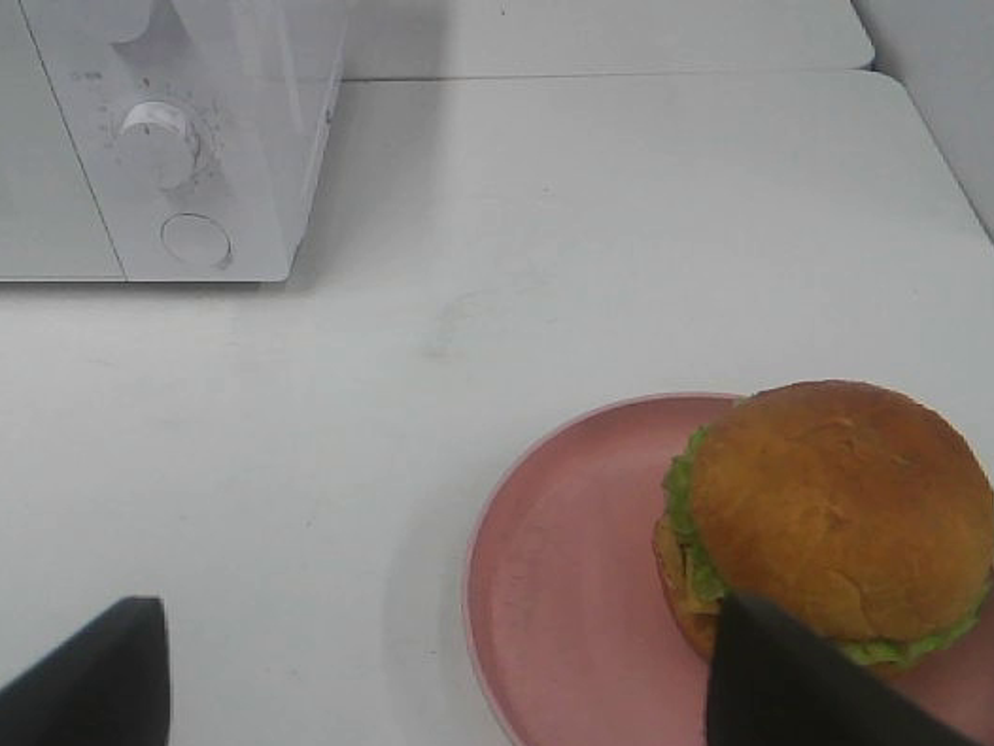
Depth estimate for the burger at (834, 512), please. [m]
0.308
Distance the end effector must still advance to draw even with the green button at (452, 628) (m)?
No green button visible
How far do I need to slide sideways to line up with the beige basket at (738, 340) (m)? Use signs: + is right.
Not in this picture
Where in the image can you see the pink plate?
(560, 626)
